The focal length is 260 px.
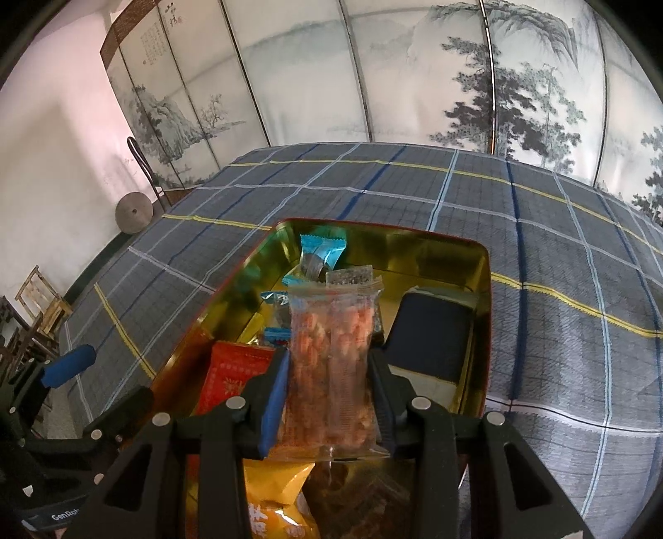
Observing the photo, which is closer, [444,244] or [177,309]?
[444,244]

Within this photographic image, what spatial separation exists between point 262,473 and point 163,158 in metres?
2.148

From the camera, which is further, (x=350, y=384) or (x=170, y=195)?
(x=170, y=195)

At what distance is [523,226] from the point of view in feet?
0.728

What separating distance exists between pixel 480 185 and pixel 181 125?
5.503 feet

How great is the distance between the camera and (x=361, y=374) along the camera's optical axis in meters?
0.106

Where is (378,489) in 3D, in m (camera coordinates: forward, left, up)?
(0.107, -0.029, -0.114)

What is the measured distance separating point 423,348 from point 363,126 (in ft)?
3.310

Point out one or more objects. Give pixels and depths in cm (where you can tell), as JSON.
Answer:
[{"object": "red packet", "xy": [232, 377], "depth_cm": 14.9}, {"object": "plaid tablecloth", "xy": [560, 332]}, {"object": "dark blue box", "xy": [431, 332], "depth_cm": 15.2}, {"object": "open gold tin", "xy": [456, 243], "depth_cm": 16.0}, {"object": "orange packet", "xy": [274, 489], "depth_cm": 8.6}]

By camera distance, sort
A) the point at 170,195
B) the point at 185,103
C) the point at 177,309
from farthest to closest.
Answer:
the point at 170,195 → the point at 185,103 → the point at 177,309

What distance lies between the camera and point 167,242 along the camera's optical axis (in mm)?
369

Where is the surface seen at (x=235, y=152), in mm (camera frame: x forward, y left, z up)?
(1218, 504, 750)

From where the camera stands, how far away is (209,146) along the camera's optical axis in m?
1.247

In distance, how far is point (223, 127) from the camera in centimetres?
110.0

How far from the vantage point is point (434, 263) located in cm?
18.5

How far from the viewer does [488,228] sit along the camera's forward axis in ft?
0.761

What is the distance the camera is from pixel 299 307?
0.126m

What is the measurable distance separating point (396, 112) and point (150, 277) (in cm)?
94.3
